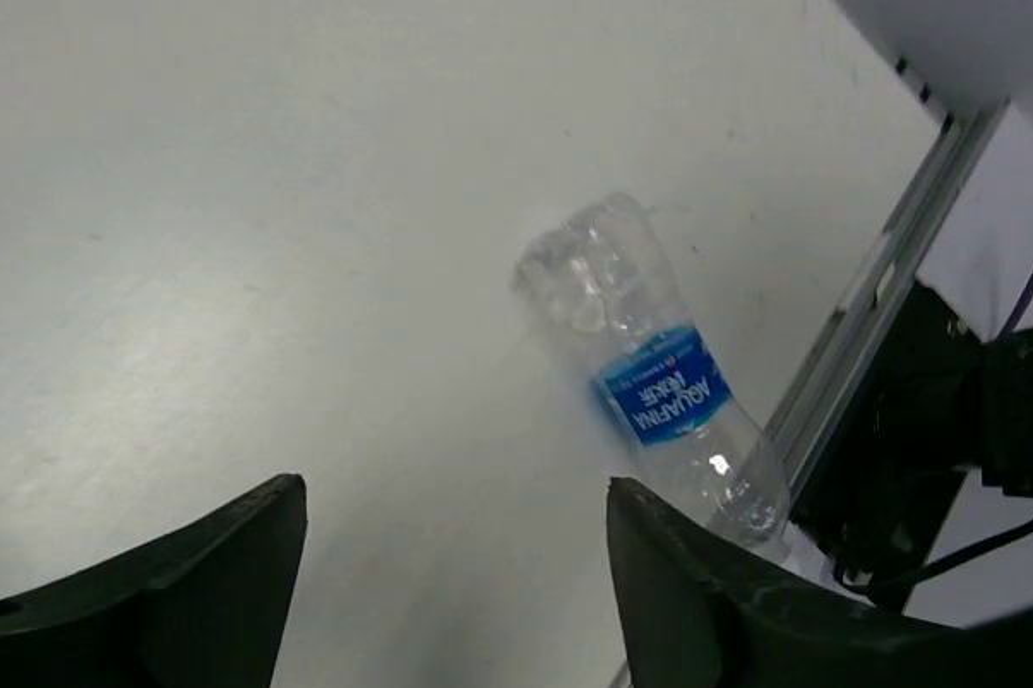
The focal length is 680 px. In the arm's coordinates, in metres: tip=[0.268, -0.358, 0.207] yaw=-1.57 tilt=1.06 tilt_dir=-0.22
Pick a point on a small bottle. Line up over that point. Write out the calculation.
Small bottle: pixel (595, 274)
Spot straight below the gripper: (330, 501)
Gap right in the picture ≈ 0.121 m
Gap up in the picture ≈ 0.113 m
Picture right, in the arm's axes = (cos(yaw), sin(yaw)) = (cos(-1.57), sin(-1.57)) = (0.001, -1.000)
Picture up, in the arm's axes = (-sin(yaw), cos(yaw)) = (1.000, 0.001)
Move = gap right × picture right + gap up × picture up = 0.121 × (0.001, -1.000) + 0.113 × (1.000, 0.001) = (0.113, -0.121) m
Goal = tip + move = (0.268, -0.358) + (0.113, -0.121) = (0.381, -0.479) m
Distance to move = √(0.113² + (-0.121)²) = 0.166 m
Lined up already (within 0.02 m)? 0.166 ≥ 0.02, so no
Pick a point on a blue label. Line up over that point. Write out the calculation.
Blue label: pixel (667, 389)
Spot straight below the gripper: (330, 501)
Gap right in the picture ≈ 0.151 m
Gap up in the picture ≈ 0.054 m
Picture right, in the arm's axes = (cos(yaw), sin(yaw)) = (cos(-1.57), sin(-1.57)) = (0.001, -1.000)
Picture up, in the arm's axes = (-sin(yaw), cos(yaw)) = (1.000, 0.001)
Move = gap right × picture right + gap up × picture up = 0.151 × (0.001, -1.000) + 0.054 × (1.000, 0.001) = (0.054, -0.151) m
Goal = tip + move = (0.268, -0.358) + (0.054, -0.151) = (0.322, -0.509) m
Distance to move = √(0.054² + (-0.151)²) = 0.160 m
Lined up already (within 0.02 m)? 0.160 ≥ 0.02, so no
